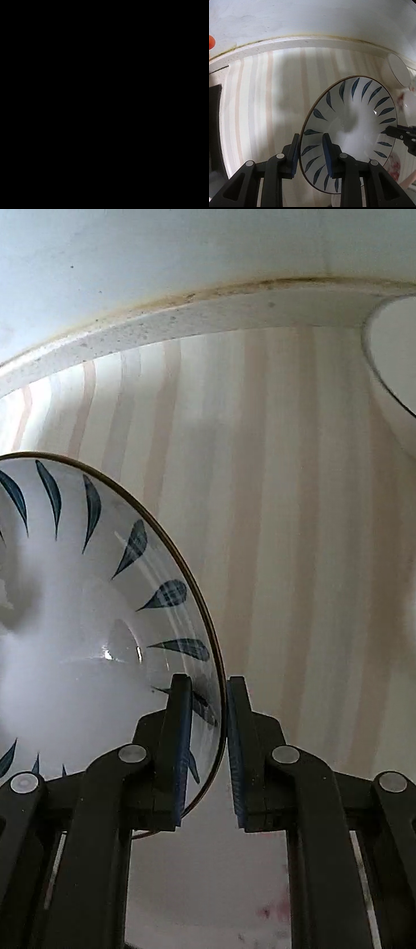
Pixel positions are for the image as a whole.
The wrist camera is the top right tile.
Between the spot at column 376, row 49 and the spot at column 225, row 117, the object deeper in the scene is the spot at column 376, row 49.
Between the spot at column 270, row 99 and the spot at column 319, row 147, the object deeper in the scene is the spot at column 270, row 99.
Between the spot at column 242, row 158 and the spot at column 318, row 27, the object deeper in the scene is the spot at column 318, row 27.
In this image, the depth of the striped counter @ column 259, row 104 is roughly 21.3 centimeters.
Going straight from the striped counter @ column 259, row 104 to the spot at column 270, row 99 covers 2.9 centimeters.
